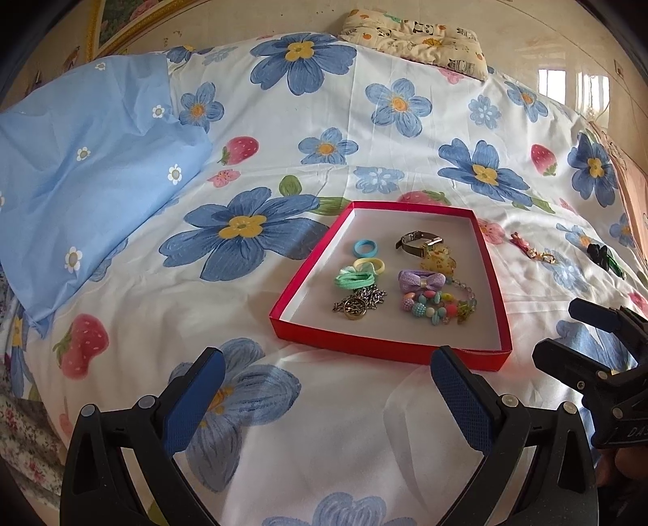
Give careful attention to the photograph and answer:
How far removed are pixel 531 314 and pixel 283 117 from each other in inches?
26.31

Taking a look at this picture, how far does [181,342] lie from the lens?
215 millimetres

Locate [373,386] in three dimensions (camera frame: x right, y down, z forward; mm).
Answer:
(31, 76, 161)

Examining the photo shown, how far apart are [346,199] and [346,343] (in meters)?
0.346

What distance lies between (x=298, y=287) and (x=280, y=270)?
0.158 feet

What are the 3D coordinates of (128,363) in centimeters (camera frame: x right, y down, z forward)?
(-21.6, 9.3, 19.4)

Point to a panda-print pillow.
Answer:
(421, 41)

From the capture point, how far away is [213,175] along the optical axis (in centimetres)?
55.1

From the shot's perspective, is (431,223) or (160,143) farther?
(160,143)

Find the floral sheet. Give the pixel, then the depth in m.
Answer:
[324, 425], 0.138 m

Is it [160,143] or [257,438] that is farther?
[160,143]

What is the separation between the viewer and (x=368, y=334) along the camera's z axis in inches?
9.05

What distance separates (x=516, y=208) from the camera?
406 mm

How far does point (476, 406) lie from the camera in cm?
6.4

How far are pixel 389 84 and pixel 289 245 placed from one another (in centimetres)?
51.8

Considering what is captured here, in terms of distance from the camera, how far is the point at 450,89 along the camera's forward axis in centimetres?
48.0

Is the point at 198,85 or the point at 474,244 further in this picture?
the point at 198,85

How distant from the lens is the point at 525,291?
24.2 cm

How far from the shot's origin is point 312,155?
567 mm

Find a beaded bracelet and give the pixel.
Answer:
(440,308)
